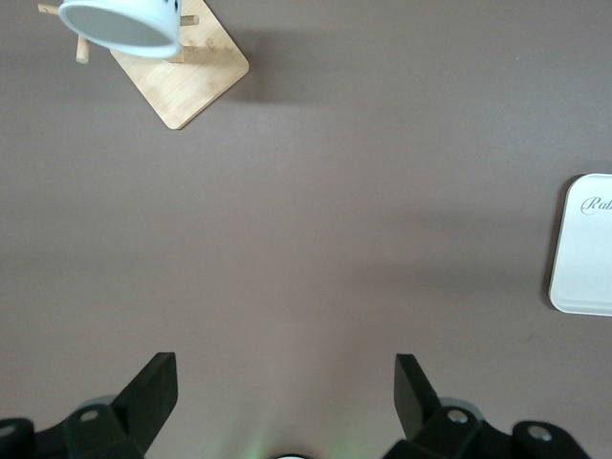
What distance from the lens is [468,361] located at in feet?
2.042

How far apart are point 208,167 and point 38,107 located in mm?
295

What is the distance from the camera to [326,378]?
0.645 meters

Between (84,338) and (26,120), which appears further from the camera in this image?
(84,338)

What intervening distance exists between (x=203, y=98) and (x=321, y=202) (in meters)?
0.244

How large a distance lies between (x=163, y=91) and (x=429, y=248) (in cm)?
48.4

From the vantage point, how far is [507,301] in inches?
23.59

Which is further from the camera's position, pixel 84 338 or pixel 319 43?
pixel 84 338

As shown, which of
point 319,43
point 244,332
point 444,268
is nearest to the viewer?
point 319,43

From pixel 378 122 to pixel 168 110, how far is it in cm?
32.5

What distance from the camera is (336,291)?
61.6cm

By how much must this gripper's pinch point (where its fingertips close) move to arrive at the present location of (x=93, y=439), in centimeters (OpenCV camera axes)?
(-4.4, -1.0, -7.1)

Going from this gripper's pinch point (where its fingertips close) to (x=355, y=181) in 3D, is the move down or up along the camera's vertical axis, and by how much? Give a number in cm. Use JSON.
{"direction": "up", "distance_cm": 14.4}

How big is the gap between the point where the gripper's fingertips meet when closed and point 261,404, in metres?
0.560

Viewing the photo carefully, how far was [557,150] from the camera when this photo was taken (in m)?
0.553

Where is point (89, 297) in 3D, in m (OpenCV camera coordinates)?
(-0.388, 0.113, 0.649)

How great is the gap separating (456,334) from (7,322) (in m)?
0.797

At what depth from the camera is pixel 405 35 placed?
54.0 cm

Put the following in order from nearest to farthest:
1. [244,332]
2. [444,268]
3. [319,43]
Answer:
1. [319,43]
2. [444,268]
3. [244,332]

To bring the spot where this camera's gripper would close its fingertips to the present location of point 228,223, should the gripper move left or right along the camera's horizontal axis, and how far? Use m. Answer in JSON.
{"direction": "left", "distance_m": 0.122}

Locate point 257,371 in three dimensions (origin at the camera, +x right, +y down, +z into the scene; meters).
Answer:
(-0.090, 0.243, 0.652)

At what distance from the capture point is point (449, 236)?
23.10 inches

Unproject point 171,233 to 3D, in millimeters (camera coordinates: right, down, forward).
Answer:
(-229, 0, 618)

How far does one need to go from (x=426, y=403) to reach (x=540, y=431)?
0.031 m

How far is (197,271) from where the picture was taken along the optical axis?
626 mm

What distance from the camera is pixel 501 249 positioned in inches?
23.03
